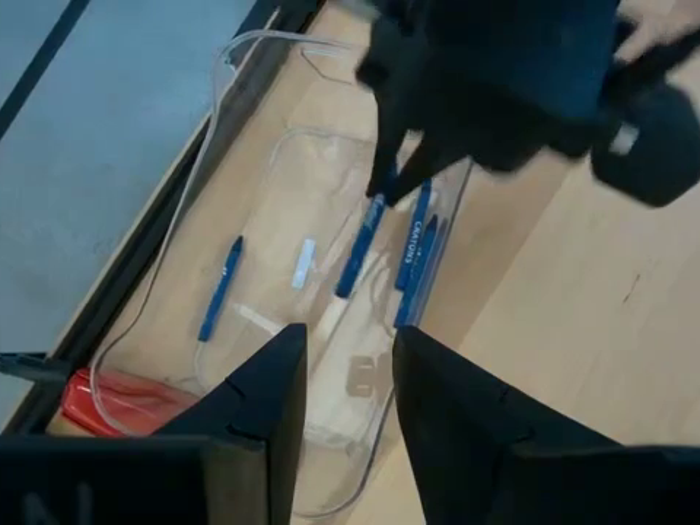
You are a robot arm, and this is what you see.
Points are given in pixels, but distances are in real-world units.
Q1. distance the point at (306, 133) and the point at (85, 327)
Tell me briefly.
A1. Just about 24.1 cm.

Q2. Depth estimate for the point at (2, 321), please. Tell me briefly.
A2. Looks like 131.3 cm.

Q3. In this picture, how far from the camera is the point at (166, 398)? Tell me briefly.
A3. Roughly 34.0 cm.

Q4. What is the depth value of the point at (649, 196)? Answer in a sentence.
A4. Its depth is about 19.1 cm.

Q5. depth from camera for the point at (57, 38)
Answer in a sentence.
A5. The camera is 148.3 cm from the point at (57, 38).

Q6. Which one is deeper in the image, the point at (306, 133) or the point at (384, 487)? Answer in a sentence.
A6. The more distant is the point at (306, 133).

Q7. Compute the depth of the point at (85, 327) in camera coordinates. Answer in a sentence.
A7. I'd estimate 36.7 cm.

